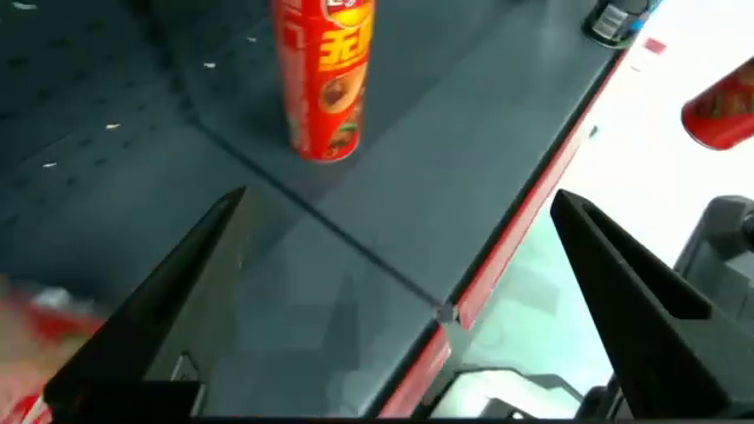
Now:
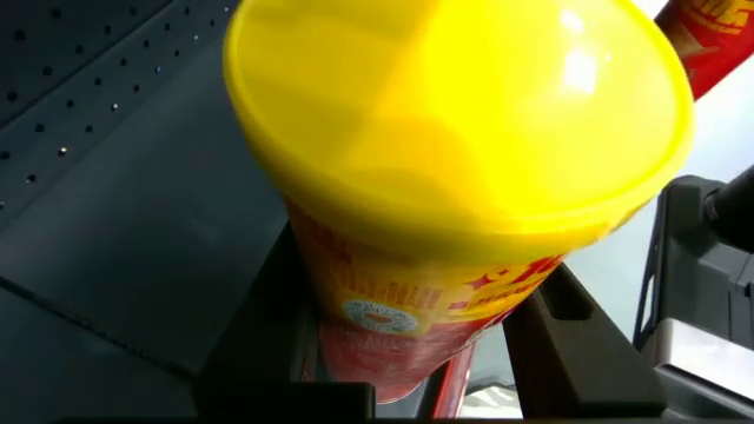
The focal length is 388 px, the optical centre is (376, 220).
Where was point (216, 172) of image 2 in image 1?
hidden
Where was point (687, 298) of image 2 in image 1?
[705, 290]
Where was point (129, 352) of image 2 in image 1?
[282, 195]
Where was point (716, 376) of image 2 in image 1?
hidden
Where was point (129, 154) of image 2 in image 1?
hidden
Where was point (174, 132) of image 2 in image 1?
hidden
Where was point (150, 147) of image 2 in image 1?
hidden
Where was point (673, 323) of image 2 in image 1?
hidden
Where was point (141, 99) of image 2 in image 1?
hidden
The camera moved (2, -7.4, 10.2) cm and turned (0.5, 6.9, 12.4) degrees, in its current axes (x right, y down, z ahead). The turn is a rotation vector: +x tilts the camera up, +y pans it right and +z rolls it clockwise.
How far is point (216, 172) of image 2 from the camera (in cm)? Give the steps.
Match in image 1: hidden, so can't triangulate
Estimated depth ≈ 29.3 cm
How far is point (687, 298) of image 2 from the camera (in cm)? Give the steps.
Match in image 1: (705, 290)
Lens distortion: small
Corrected for the turn = (705, 290) rotated by (-0.5, -6.9, -12.4) degrees = (639, 226)
Parallax in y = 226 - 298 = -72 px
Pixels from centre = 226 - 220 = 6 px
Depth = (focal length × move down - pixels from centre × move ahead) / parallax = (388 × (-7.4) - 6 × 10.2) / (-72) = (-2871.2 - 61.2) / (-72) = -2932.4 / (-72) = 40.7 cm
